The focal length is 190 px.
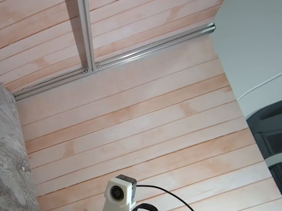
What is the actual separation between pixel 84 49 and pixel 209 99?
0.57 m

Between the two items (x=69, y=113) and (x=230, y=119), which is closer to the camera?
(x=69, y=113)

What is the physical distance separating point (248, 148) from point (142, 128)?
0.43 meters

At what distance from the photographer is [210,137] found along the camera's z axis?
914mm

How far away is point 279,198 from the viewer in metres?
0.89

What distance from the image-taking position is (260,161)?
36.23 inches

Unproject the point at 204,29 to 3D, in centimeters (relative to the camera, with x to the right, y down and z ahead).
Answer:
(25.8, -30.7, 101.8)

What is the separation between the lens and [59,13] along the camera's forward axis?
56.9cm

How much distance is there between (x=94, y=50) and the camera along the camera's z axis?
789mm

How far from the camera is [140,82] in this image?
92.4 centimetres

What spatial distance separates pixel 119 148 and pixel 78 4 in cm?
53.4

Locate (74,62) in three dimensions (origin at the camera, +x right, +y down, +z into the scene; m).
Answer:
(-0.291, -0.176, 0.812)

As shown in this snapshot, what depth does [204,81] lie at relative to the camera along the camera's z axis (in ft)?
3.20

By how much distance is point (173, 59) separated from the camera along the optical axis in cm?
97.9

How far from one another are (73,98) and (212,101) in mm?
609

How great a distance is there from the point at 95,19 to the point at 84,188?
2.007 ft

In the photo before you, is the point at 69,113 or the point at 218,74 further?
the point at 218,74

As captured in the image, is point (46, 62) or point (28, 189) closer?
point (28, 189)

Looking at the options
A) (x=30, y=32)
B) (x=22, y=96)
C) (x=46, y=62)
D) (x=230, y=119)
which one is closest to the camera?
(x=30, y=32)

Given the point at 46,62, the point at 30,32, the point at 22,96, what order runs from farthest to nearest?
1. the point at 22,96
2. the point at 46,62
3. the point at 30,32

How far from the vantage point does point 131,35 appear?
0.83 meters

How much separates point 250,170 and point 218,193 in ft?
0.51

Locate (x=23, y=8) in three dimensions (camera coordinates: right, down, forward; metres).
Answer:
(-0.320, -0.253, 0.488)
